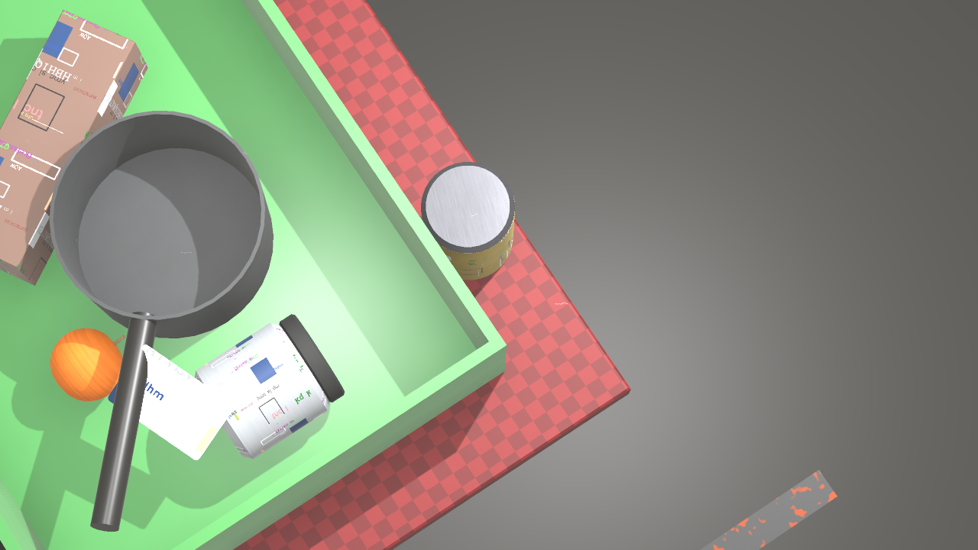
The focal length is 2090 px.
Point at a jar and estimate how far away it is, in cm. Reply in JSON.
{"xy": [271, 385], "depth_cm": 163.2}
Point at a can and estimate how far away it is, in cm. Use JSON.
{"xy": [471, 218], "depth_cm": 163.7}
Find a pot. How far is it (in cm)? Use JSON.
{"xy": [157, 250], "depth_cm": 173.6}
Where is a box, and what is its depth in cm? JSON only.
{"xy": [53, 125], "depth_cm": 169.0}
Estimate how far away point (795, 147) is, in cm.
247.2
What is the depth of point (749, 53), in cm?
249.6
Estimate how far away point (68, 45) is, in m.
1.704
